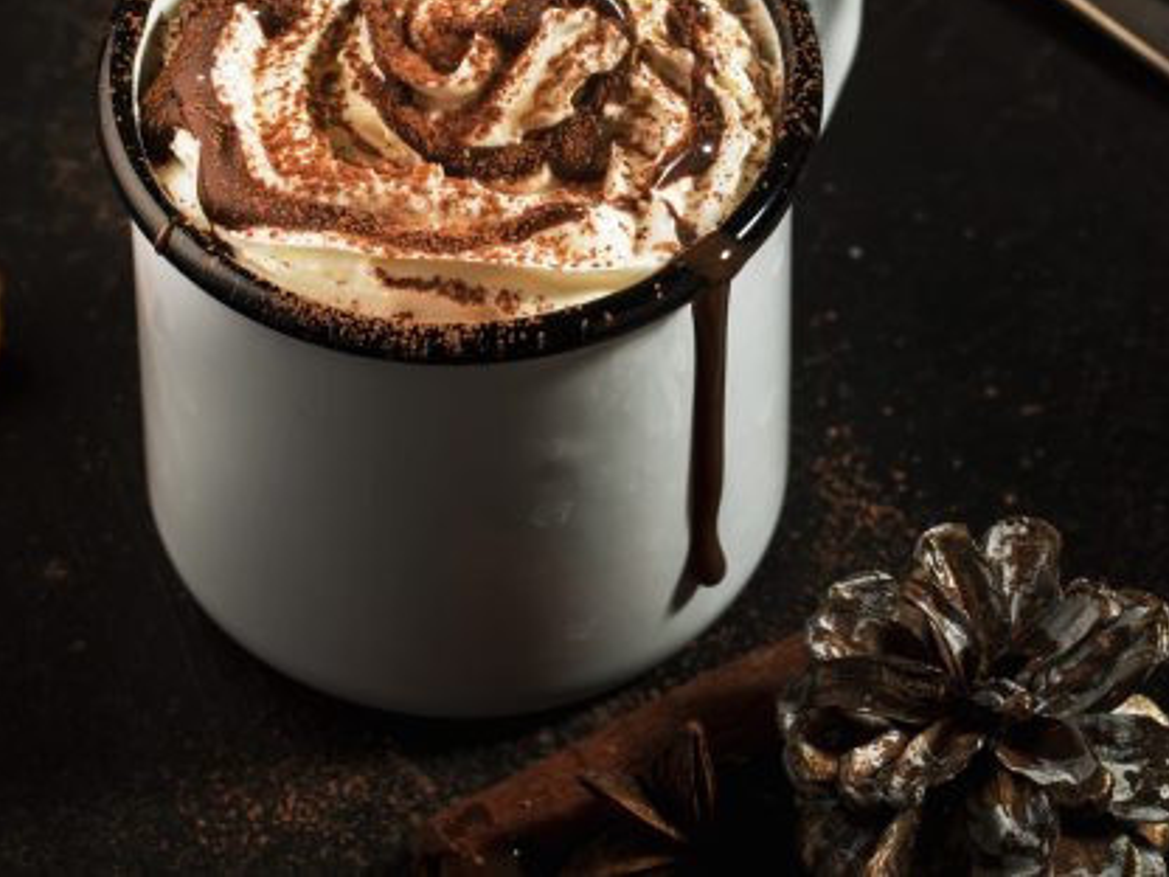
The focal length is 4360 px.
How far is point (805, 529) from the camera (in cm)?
53.6
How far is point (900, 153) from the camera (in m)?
0.58
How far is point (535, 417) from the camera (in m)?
0.47
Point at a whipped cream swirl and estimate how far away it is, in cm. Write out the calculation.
Position in the image: (462, 85)
Opposite edges: (141, 113), (771, 52)
Size in the image = sqrt((771 - 141)^2 + (113 - 52)^2) = 633 px
Real size ≈ 6.9 cm
Distance from the camera = focal length * real size / size in the image = 4360 * 6.9 / 633 = 47.5 cm
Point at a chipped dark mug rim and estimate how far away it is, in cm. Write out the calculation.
Position in the image: (448, 335)
Opposite edges: (99, 122), (819, 122)
Size in the image = 819 - 99 = 720 px
Real size ≈ 7.6 cm
Distance from the camera = focal length * real size / size in the image = 4360 * 7.6 / 720 = 46.0 cm
